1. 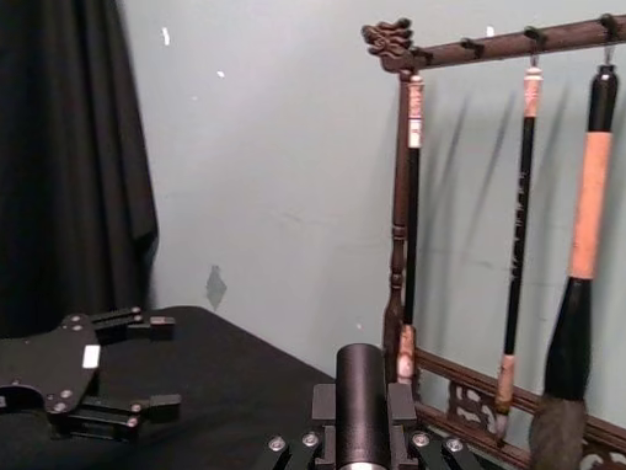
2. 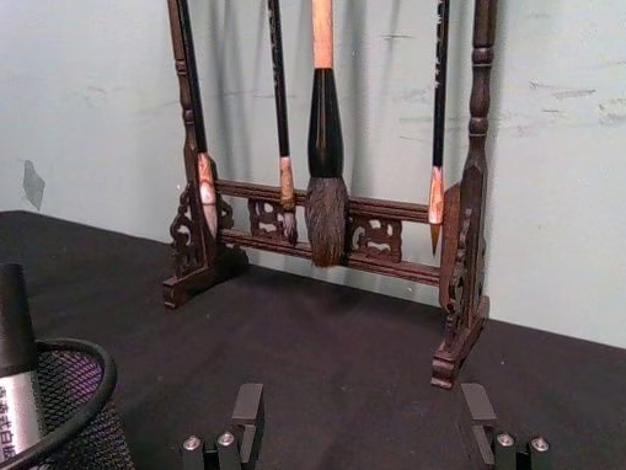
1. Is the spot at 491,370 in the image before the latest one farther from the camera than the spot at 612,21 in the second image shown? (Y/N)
Y
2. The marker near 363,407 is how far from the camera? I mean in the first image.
15 centimeters
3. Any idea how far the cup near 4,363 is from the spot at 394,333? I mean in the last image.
26 centimeters
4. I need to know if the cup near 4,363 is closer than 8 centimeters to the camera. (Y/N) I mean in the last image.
N
